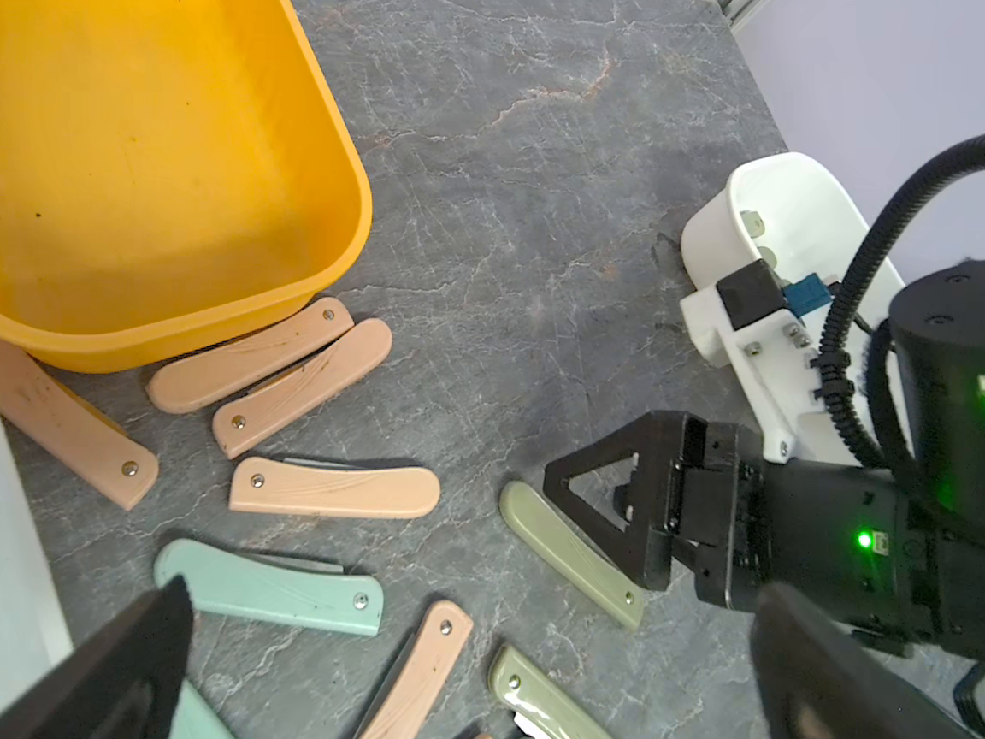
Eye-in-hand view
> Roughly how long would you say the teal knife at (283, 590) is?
9.7 cm.
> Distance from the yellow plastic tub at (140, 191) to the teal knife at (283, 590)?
19.4 cm.
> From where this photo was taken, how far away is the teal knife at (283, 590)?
24.7 cm.
